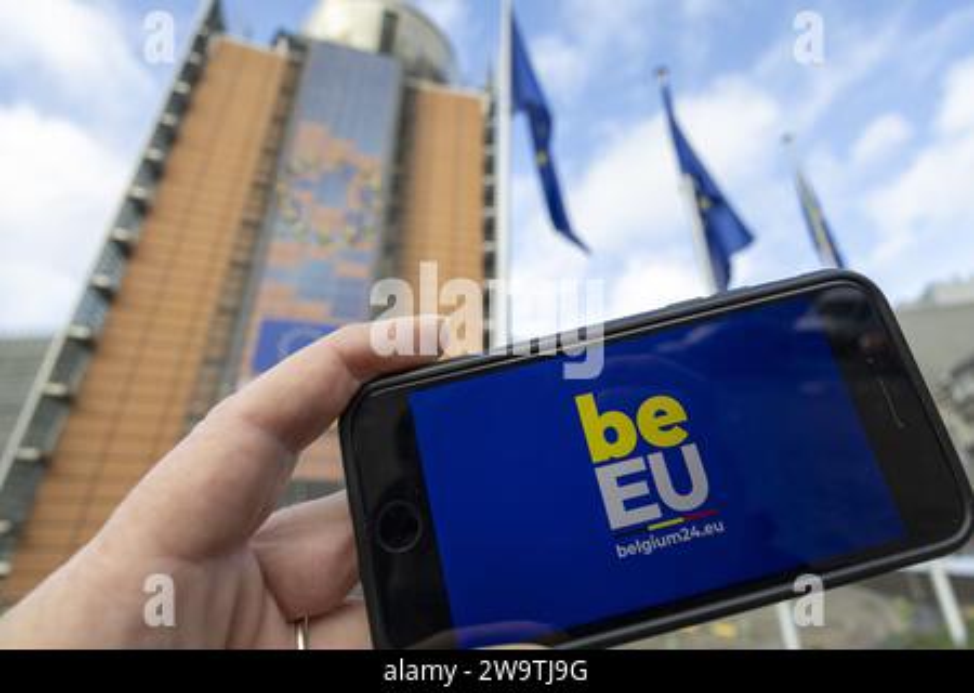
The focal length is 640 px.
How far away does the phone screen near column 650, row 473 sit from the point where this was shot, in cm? 13.4
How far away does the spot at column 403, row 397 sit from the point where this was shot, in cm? 14.1
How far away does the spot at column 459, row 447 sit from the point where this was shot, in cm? 13.8
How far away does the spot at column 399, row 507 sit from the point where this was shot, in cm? 13.4
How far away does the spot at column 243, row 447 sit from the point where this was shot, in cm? 13.1
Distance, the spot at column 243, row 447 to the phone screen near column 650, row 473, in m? 0.085
